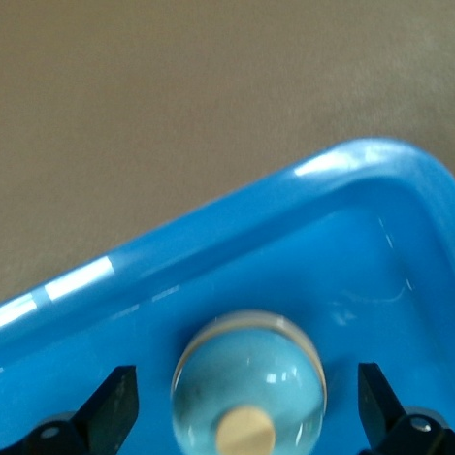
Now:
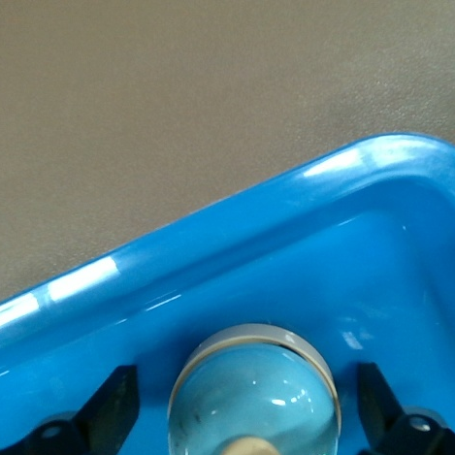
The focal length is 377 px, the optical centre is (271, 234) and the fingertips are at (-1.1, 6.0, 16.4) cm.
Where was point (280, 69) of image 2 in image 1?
[267, 80]
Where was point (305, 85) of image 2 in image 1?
[289, 95]
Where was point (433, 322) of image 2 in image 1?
[410, 309]
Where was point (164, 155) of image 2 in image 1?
[163, 160]
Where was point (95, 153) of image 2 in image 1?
[100, 158]
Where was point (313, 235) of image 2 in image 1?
[301, 229]
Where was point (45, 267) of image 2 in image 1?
[55, 263]
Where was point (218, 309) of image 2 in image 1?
[214, 299]
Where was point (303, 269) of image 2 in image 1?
[291, 260]
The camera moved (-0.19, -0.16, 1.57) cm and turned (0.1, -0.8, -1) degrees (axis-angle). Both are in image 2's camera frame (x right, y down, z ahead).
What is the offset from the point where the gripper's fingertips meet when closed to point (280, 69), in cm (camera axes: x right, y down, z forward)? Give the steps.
Same point in image 1: (267, 80)
Lens distortion: small
With the camera's turn undone = (267, 80) rotated by (-0.1, 0.8, 1) degrees = (275, 81)
Shift in y = 81 - 69 = 12 px
Pixels from centre = 81 - 234 = -153 px
Depth = (focal length × move down - pixels from centre × move ahead) / shift = (377 × (-0.16) - (-153) × 1.57) / 12 = (-60.32 - (-240.21)) / 12 = 179.89 / 12 = 15.0 cm
Right of the camera = (x - centre x) × depth / focal length = (280 - 271) × 15.0 / 377 = 0.4 cm
Down from the camera = (y - centre y) × depth / focal length = (69 - 234) × 15.0 / 377 = -6.6 cm
Offset = (right, down, depth) - fingertips = (0.4, -6.6, 15.0) - (-1.1, 6.0, 16.4) = (1.5, -12.6, -1.4) cm
Would the fingertips close on that exact spot? no
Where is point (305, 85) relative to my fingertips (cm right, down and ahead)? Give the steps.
Same point in image 1: (289, 95)
Lens distortion: small
With the camera's turn undone = (289, 95) rotated by (-0.1, 0.8, 1) degrees = (297, 96)
Shift in y = 96 - 85 = 11 px
Pixels from centre = 96 - 234 = -138 px
Depth = (focal length × move down - pixels from centre × move ahead) / shift = (377 × (-0.16) - (-138) × 1.57) / 11 = (-60.32 - (-216.66)) / 11 = 156.34 / 11 = 14.2 cm
Right of the camera = (x - centre x) × depth / focal length = (305 - 271) × 14.2 / 377 = 1.3 cm
Down from the camera = (y - centre y) × depth / focal length = (85 - 234) × 14.2 / 377 = -5.6 cm
Offset = (right, down, depth) - fingertips = (1.3, -5.6, 14.2) - (-1.1, 6.0, 16.4) = (2.4, -11.6, -2.2) cm
Would the fingertips close on that exact spot? no
